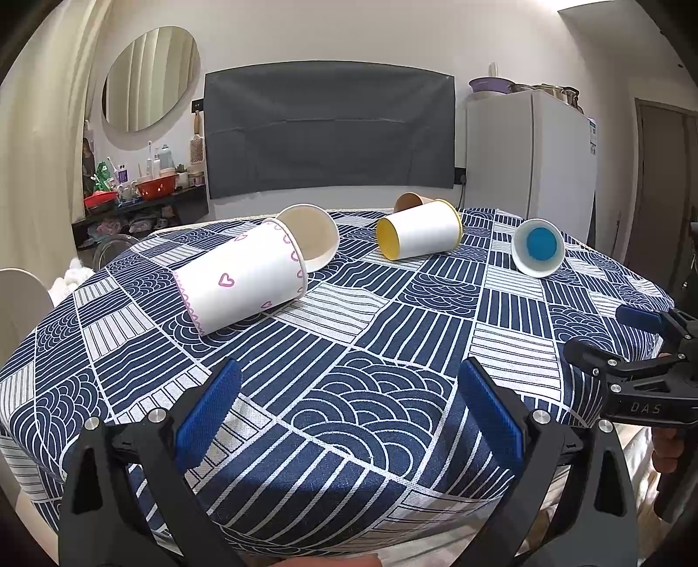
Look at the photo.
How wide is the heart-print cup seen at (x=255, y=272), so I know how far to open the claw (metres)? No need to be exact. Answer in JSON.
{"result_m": 0.06}
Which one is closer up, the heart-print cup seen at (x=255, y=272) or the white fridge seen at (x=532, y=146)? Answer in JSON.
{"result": "heart-print cup"}
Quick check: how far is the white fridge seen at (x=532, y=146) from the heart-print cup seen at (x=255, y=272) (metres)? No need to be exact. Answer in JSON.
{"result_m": 1.05}
